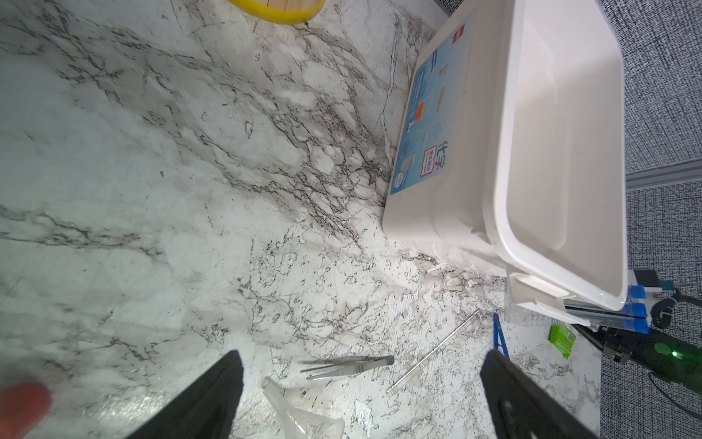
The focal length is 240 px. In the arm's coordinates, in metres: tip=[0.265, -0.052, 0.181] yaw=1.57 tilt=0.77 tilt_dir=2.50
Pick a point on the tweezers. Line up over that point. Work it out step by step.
Tweezers: pixel (349, 366)
Where the gripper would land: (270, 300)
Offset right in the picture ≈ 0.083 m
Offset up in the picture ≈ -0.071 m
Picture right, in the arm's axes = (cos(yaw), sin(yaw)) = (cos(1.57), sin(1.57)) = (0.001, 1.000)
Picture up, in the arm's axes = (-sin(yaw), cos(yaw)) = (-1.000, 0.001)
Move = offset right × picture right + offset up × picture up = 0.083 × (0.001, 1.000) + (-0.071) × (-1.000, 0.001) = (0.071, 0.083) m
New position = tip + move = (0.265, -0.052) + (0.071, 0.083) = (0.336, 0.031) m
Distance to move = √(0.071² + 0.083²) = 0.109 m
Lined up before moving (within 0.02 m)? 0.109 ≥ 0.02, so no
